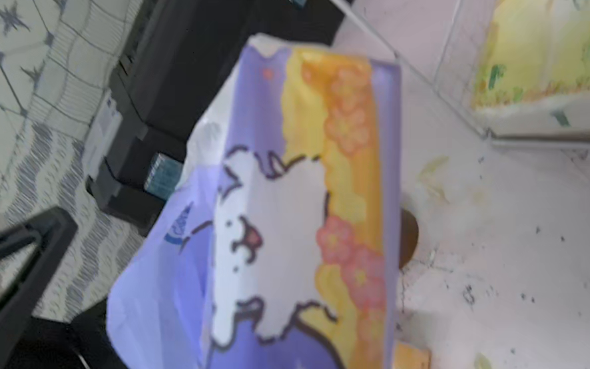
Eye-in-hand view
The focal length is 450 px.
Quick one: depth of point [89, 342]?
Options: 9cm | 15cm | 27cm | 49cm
27cm
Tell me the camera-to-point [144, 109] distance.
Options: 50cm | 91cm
50cm
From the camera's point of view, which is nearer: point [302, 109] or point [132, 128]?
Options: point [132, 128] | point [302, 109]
point [302, 109]
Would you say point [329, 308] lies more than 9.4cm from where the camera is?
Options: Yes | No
No
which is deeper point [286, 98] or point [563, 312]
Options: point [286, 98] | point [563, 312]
point [563, 312]
